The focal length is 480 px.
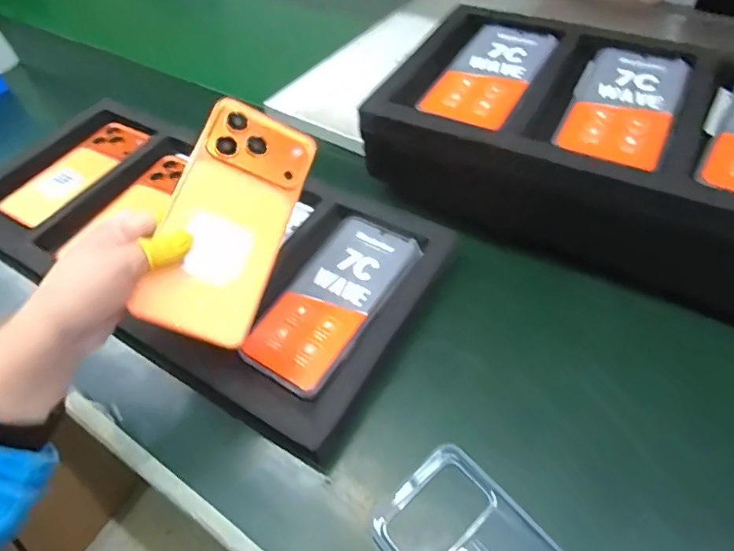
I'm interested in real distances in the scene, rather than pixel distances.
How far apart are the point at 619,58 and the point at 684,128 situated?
10.5 cm

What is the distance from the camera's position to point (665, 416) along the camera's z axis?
13.99 inches

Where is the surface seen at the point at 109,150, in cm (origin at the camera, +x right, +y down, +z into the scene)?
(-29.8, -14.4, 56.0)

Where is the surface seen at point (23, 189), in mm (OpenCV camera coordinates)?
(-373, -94, 525)

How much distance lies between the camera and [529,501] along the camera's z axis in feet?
1.116

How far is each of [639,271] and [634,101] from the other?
14.4cm

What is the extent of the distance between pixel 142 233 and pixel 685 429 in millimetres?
398

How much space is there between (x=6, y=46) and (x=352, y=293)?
2.326 ft

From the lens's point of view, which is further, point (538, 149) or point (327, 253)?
point (327, 253)

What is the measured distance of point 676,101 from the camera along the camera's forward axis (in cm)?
39.9

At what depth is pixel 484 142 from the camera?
37.1cm

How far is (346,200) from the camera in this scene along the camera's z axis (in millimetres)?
464

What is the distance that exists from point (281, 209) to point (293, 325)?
9.9 centimetres

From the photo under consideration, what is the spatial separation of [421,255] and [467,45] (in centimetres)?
22.0

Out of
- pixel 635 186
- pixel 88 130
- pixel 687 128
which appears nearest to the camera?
pixel 635 186

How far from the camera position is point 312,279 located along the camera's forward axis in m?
0.416

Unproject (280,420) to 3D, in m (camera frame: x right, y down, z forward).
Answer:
(-0.062, 0.104, 0.345)

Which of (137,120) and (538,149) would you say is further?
(137,120)

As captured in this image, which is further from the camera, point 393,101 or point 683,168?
point 393,101

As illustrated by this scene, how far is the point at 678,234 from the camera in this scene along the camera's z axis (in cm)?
34.2

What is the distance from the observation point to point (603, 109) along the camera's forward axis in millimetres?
395

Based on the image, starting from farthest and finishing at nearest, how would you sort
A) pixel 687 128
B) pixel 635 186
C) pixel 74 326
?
pixel 687 128, pixel 635 186, pixel 74 326

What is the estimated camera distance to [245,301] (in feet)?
1.061
